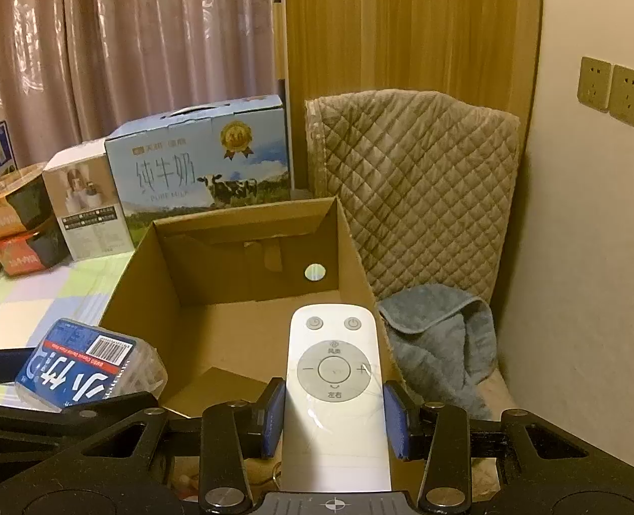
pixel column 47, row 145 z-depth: 1327 mm.
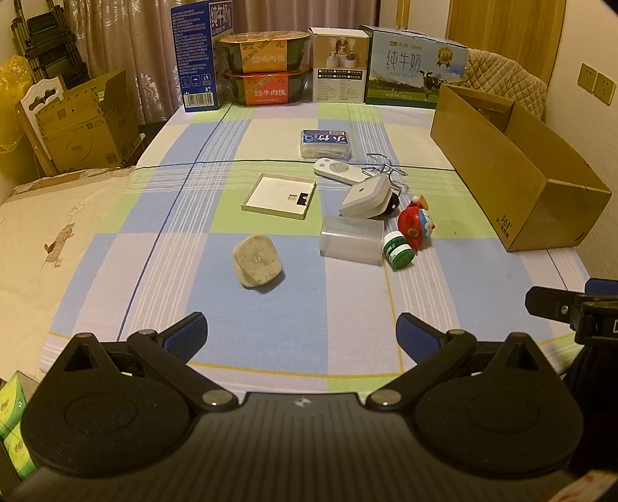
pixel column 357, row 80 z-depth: 606 mm.
